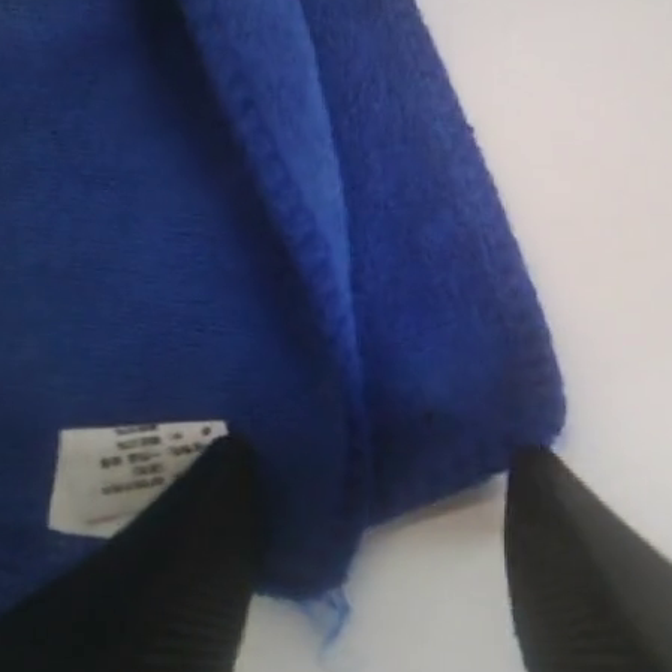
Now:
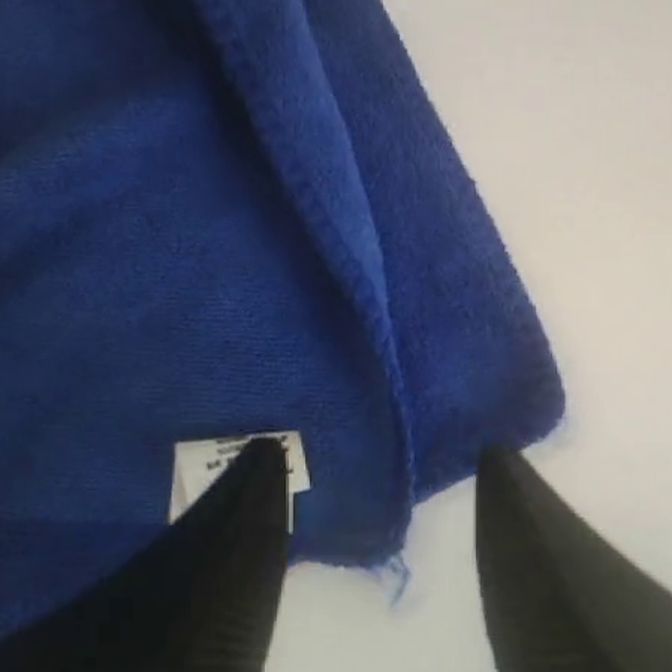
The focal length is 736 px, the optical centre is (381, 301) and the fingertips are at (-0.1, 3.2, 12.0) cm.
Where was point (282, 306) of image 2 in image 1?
[210, 262]
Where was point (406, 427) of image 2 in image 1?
[363, 429]
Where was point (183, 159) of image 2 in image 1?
[98, 62]
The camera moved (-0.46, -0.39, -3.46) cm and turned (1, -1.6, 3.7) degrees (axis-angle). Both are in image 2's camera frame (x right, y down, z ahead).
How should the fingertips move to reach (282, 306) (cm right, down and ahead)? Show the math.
In image 1: (210, 262)
Lens distortion: small
Without the rotation = (210, 262) rotated by (-1, 1.6, -3.7) degrees = (230, 285)
Disparity in x = 230 - 282 = -52 px
Pixels from centre = 230 - 381 = -151 px
Depth = (focal length · move right - pixels from centre · move ahead) / disparity = (736 · (-0.46) - (-151) · (-3.46)) / (-52) = (-338.56 - 522.46) / (-52) = -861.02 / (-52) = 16.6 cm
Right of the camera = (x - centre x) · depth / focal length = (282 - 381) · 16.6 / 736 = -2.2 cm
Down from the camera = (y - centre y) · depth / focal length = (306 - 301) · 16.6 / 736 = 0.1 cm
Offset = (right, down, depth) - fingertips = (-2.2, 0.1, 16.6) - (-0.1, 3.2, 12.0) = (-2.1, -3.1, 4.6) cm
Would the fingertips close on that exact spot? no
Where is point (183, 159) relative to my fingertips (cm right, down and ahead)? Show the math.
In image 1: (98, 62)
Lens distortion: small
Without the rotation = (98, 62) rotated by (-1, 1.6, -3.7) degrees = (109, 96)
Disparity in x = 109 - 183 = -74 px
Pixels from centre = 109 - 381 = -272 px
Depth = (focal length · move right - pixels from centre · move ahead) / disparity = (736 · (-0.46) - (-272) · (-3.46)) / (-74) = (-338.56 - 941.12) / (-74) = -1279.68 / (-74) = 17.3 cm
Right of the camera = (x - centre x) · depth / focal length = (183 - 381) · 17.3 / 736 = -4.7 cm
Down from the camera = (y - centre y) · depth / focal length = (159 - 301) · 17.3 / 736 = -3.3 cm
Offset = (right, down, depth) - fingertips = (-4.7, -3.3, 17.3) - (-0.1, 3.2, 12.0) = (-4.6, -6.5, 5.3) cm
Would the fingertips close on that exact spot? no
